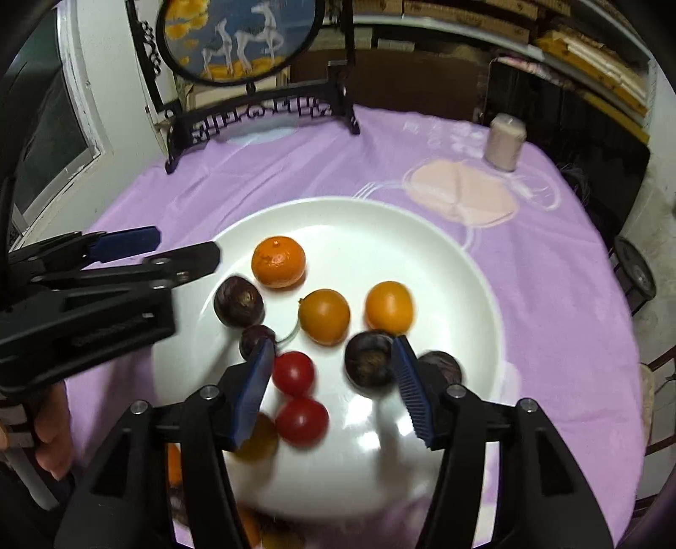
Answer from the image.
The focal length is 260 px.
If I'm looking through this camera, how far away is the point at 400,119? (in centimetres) 47.6 cm
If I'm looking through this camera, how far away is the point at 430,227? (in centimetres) 21.1 cm
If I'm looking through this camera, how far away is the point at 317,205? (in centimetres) 24.2 cm
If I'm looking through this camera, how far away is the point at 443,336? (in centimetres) 17.8 cm
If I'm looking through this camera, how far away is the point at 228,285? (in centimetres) 18.3 cm
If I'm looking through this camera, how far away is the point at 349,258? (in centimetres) 23.0 cm
